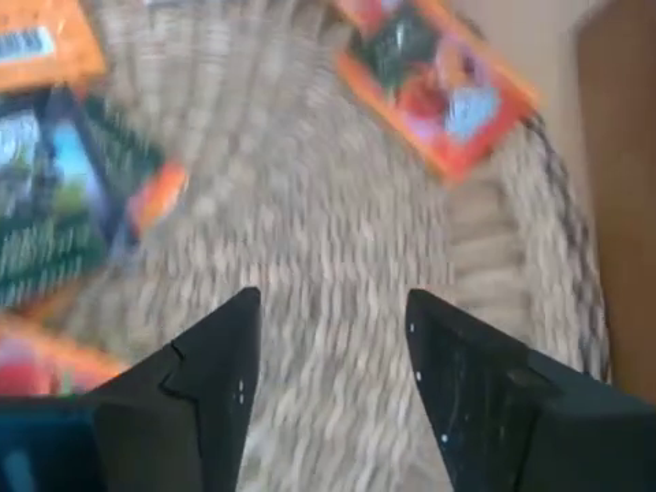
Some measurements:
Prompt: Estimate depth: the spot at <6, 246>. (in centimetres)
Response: 14.2 cm

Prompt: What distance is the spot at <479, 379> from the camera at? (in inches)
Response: 3.1 in

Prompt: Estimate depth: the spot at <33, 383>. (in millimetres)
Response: 137 mm

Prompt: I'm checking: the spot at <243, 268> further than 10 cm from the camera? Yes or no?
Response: yes

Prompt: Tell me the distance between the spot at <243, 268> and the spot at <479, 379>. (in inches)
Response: 4.3 in

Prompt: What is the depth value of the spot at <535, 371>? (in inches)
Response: 2.8 in

